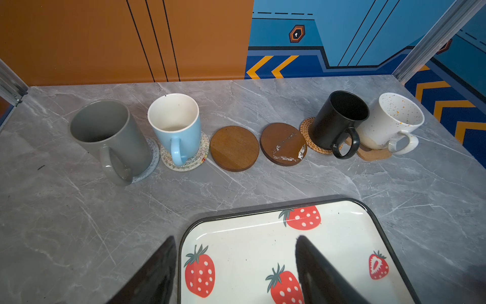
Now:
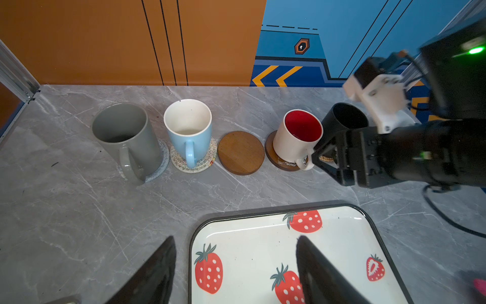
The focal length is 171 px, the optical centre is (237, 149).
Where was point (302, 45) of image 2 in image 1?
[297, 32]
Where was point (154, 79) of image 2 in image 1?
[144, 76]
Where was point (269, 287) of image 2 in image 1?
[264, 289]
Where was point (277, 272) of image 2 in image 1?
[273, 273]
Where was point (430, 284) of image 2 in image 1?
[439, 280]
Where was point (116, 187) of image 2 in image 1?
[103, 189]
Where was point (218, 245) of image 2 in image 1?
[209, 246]
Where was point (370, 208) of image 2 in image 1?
[372, 201]
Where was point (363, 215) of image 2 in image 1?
[365, 209]
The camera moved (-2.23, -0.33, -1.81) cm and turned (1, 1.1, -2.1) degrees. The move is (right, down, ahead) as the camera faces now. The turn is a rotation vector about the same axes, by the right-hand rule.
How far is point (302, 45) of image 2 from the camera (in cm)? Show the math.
Same point in image 1: (297, 32)
Lens distortion: small, but non-square pixels can throw off triangulation
Depth by eye ≈ 49.8 cm
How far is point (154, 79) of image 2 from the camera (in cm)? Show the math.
Same point in image 1: (144, 76)
Lens distortion: small, but non-square pixels can throw off triangulation
Depth by eye ≈ 51.0 cm
